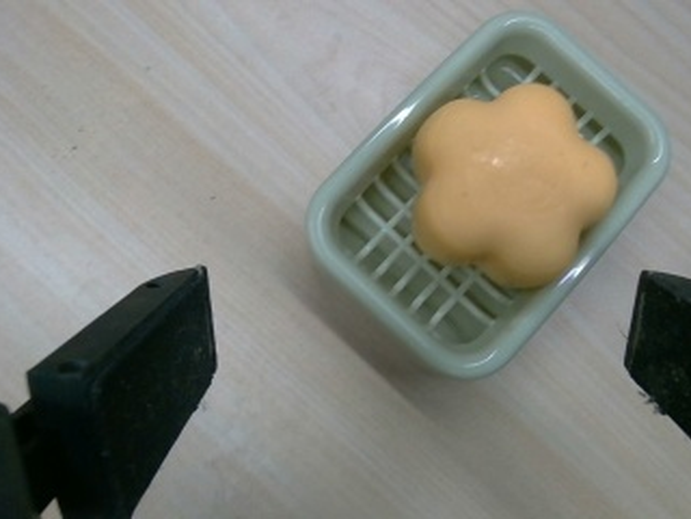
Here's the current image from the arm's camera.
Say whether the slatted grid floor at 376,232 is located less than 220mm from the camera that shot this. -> Yes.
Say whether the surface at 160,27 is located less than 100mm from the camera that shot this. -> No.
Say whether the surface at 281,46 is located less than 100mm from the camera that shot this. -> No.
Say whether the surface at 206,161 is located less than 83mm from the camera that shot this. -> No.
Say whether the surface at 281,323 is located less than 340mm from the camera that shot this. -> Yes.
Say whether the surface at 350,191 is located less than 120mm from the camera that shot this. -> No.
